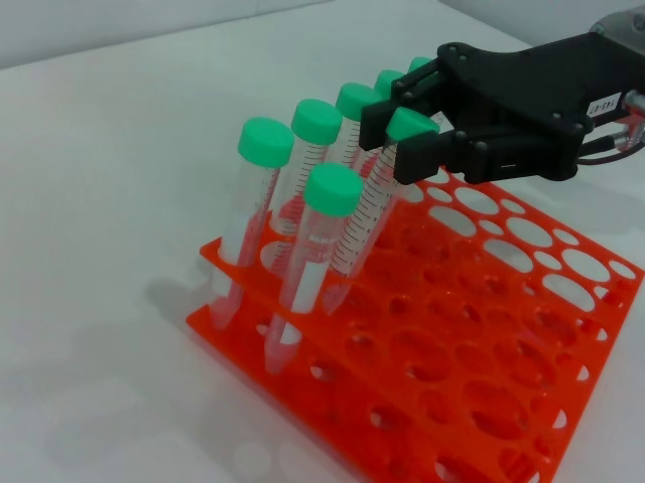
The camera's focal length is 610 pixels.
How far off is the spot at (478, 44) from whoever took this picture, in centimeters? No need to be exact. Looks like 80 cm.
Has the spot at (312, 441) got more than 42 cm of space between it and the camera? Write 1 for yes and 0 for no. 0
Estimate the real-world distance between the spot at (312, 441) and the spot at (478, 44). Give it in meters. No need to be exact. roughly 0.67 m
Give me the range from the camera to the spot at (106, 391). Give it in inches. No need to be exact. It's roughly 10 in from the lens.
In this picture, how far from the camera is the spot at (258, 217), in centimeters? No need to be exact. About 26 cm.
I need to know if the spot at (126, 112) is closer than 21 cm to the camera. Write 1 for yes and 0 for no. 0
